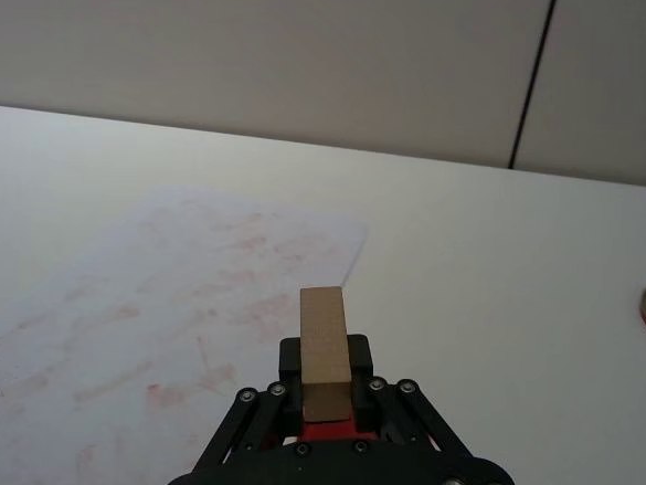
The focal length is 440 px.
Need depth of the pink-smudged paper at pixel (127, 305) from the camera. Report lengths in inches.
11.4 inches.
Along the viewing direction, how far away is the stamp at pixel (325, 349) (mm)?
166 millimetres.
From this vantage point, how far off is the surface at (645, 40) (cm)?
31.8 centimetres.
